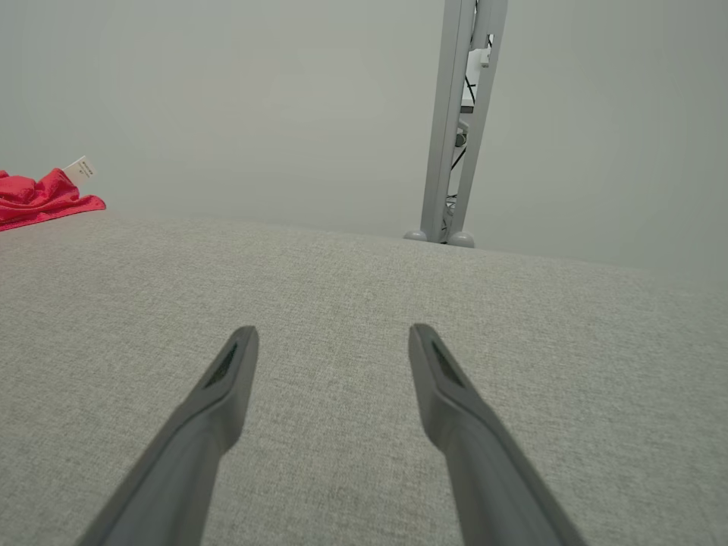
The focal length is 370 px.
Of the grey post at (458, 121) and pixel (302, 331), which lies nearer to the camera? Should be pixel (302, 331).
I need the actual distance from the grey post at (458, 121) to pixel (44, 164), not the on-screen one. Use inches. Around 32 inches.
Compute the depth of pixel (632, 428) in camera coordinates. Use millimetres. Roughly 167 millimetres.
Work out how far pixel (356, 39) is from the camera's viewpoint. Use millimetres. Estimated at 502 millimetres.
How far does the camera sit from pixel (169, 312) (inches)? It's 9 inches away.
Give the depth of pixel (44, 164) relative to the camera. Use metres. That's 0.72 metres.
